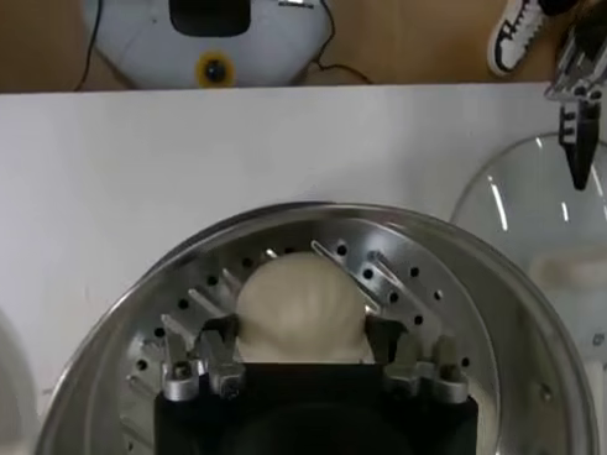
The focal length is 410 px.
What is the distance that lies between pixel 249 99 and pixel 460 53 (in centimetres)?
105.4

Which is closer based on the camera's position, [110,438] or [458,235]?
[458,235]

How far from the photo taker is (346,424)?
0.129 metres

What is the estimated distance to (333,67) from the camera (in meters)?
1.130

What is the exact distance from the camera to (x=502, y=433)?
29.2 cm

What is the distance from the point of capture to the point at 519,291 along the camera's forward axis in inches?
8.81

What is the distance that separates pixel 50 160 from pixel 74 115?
0.153 feet

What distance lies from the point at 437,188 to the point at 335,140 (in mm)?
123

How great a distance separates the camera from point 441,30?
3.977 feet

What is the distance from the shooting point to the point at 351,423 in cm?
13.0

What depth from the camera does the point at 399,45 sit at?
46.45 inches

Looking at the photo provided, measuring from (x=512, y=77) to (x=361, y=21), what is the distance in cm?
49.8

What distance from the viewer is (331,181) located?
0.419 m

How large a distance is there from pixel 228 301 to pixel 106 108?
23.4cm

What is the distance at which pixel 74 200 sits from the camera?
36.3cm

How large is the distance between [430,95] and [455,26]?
0.959 meters

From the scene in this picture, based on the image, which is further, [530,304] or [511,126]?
[511,126]

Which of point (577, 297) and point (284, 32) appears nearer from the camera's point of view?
point (577, 297)

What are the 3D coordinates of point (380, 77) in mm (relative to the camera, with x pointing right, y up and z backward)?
(216, 427, -1163)

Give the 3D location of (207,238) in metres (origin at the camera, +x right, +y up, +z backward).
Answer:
(-0.049, -0.005, -0.203)

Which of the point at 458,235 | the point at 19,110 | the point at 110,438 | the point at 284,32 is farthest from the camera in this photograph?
the point at 284,32

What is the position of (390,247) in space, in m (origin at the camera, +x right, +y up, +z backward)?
(0.058, -0.014, -0.278)

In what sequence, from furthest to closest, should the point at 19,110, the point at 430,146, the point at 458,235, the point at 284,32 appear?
the point at 284,32 > the point at 430,146 > the point at 19,110 > the point at 458,235
